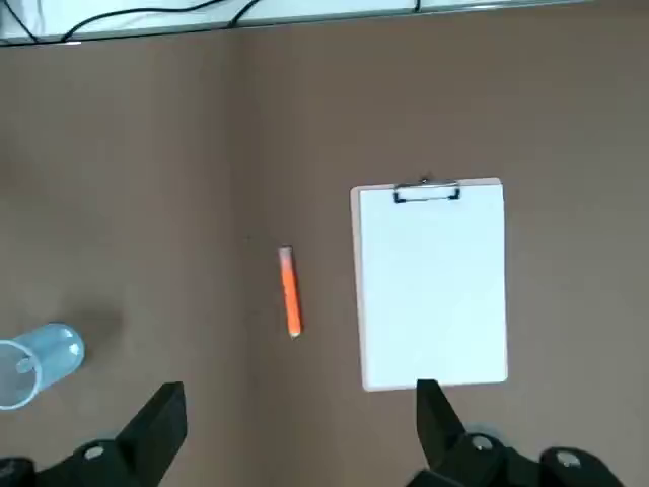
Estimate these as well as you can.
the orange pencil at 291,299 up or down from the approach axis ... down
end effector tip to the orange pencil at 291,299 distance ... 43.3 cm
